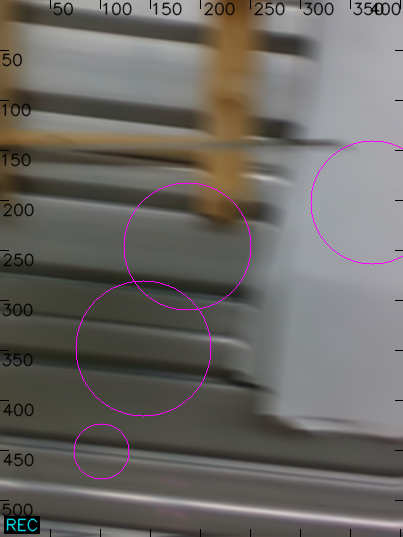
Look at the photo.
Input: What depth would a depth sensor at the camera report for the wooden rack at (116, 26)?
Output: Around 33.7 centimeters.
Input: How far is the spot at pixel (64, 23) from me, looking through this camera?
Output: The depth is 33.6 centimeters.
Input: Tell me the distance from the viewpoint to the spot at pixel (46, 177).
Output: That's 35.0 centimeters.
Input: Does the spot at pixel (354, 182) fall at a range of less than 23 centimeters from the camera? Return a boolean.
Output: False
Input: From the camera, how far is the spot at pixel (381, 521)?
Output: Somewhere near 38.5 centimeters.
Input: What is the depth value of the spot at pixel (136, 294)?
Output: 36.1 centimeters or so.
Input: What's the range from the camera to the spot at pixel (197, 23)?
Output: Somewhere near 33.7 centimeters.
